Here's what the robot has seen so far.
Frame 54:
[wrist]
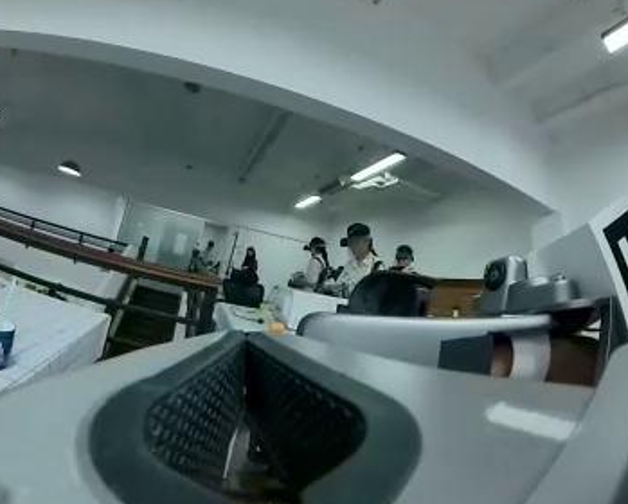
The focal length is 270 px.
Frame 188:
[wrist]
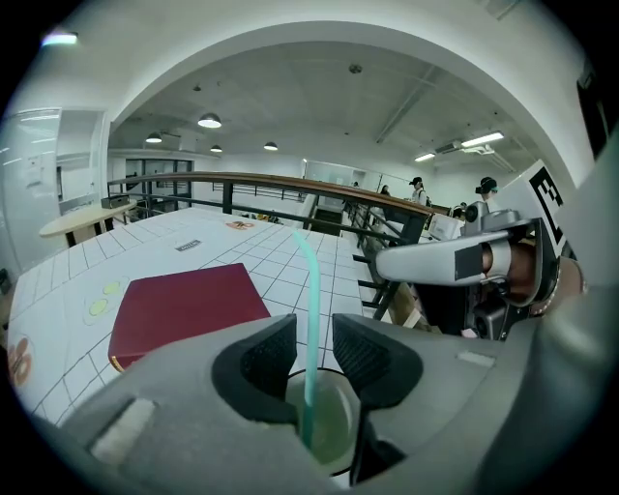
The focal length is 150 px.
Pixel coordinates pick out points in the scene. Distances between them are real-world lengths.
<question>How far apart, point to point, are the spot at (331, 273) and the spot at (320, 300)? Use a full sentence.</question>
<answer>The distance from the spot at (331, 273) to the spot at (320, 300) is 0.12 metres.</answer>
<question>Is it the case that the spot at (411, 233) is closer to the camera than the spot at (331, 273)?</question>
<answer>No</answer>
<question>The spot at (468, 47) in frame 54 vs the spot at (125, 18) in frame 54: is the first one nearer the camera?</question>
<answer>No</answer>
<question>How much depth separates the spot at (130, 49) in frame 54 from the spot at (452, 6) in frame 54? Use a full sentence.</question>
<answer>The spot at (452, 6) in frame 54 is more remote from the camera than the spot at (130, 49) in frame 54 by 0.79 metres.</answer>
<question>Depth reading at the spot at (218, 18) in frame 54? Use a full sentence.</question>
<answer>Judging by eye, the spot at (218, 18) in frame 54 is 1.27 metres from the camera.</answer>
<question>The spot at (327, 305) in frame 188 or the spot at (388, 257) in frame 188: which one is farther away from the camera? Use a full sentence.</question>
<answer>Of the spot at (327, 305) in frame 188 and the spot at (388, 257) in frame 188, the one with the larger depth is the spot at (327, 305) in frame 188.</answer>
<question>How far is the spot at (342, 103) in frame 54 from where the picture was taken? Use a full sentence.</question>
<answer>Relative to the camera, the spot at (342, 103) in frame 54 sits at a depth of 1.57 metres.</answer>
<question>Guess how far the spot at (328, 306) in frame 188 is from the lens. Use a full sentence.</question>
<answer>The spot at (328, 306) in frame 188 sits 0.28 metres from the camera.</answer>
